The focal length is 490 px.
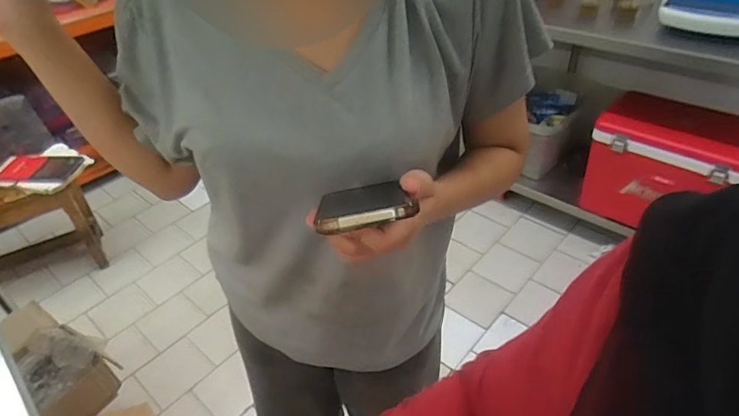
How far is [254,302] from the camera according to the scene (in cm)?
70.3

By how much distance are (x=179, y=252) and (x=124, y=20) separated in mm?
1831

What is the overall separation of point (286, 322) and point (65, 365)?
0.99m

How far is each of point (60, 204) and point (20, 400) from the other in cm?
153.3

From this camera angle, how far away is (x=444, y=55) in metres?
0.49

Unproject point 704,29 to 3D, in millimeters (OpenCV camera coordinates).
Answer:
(1009, -538, 1473)

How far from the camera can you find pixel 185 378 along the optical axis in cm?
166.9

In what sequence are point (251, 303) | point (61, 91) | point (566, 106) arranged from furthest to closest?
point (566, 106) > point (251, 303) > point (61, 91)

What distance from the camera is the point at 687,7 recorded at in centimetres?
149.4

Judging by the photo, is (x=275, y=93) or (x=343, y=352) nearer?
(x=275, y=93)

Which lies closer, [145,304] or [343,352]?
[343,352]

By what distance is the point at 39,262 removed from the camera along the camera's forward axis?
7.331 ft

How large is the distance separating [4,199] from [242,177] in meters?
1.85

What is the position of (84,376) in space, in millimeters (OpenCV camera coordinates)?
(-769, 452, 1313)

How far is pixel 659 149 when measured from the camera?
1.60 m

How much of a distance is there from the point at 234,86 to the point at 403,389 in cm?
58.4

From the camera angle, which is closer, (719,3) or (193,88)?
(193,88)

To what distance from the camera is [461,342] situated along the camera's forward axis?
1665mm

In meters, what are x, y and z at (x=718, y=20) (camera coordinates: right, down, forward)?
(1.040, -0.559, 1.455)

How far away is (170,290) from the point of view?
6.727 feet

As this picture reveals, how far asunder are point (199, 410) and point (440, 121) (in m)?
1.47

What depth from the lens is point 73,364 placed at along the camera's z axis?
4.376 feet

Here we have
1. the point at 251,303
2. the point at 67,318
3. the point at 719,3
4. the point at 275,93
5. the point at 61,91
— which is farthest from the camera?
the point at 67,318
